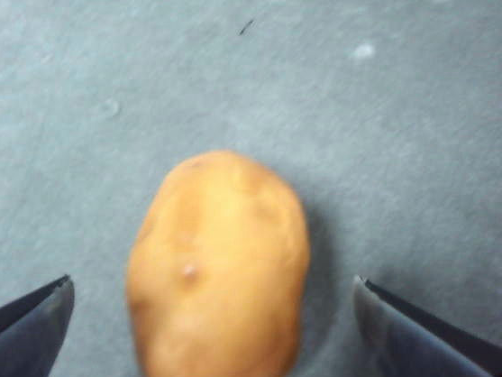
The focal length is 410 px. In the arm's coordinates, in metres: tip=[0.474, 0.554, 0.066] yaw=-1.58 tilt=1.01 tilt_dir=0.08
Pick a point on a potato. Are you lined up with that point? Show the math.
Potato: at (218, 277)
Going straight down, the gripper lands at: (220, 286)
Gap right in the picture ≈ 0.001 m
Gap up in the picture ≈ -0.003 m
Picture right, in the arm's axes = (cos(yaw), sin(yaw)) = (cos(-1.58), sin(-1.58)) = (-0.009, -1.000)
Picture up, in the arm's axes = (-sin(yaw), cos(yaw)) = (1.000, -0.009)
Move = gap right × picture right + gap up × picture up = 0.001 × (-0.009, -1.000) + (-0.003) × (1.000, -0.009) = (-0.003, -0.001) m
New position = tip + move = (0.474, 0.554) + (-0.003, -0.001) = (0.471, 0.553) m
Length of the move = √((-0.003)² + (-0.001)²) = 0.003 m
Lined up (within 0.02 m)? 0.003 < 0.02, so yes
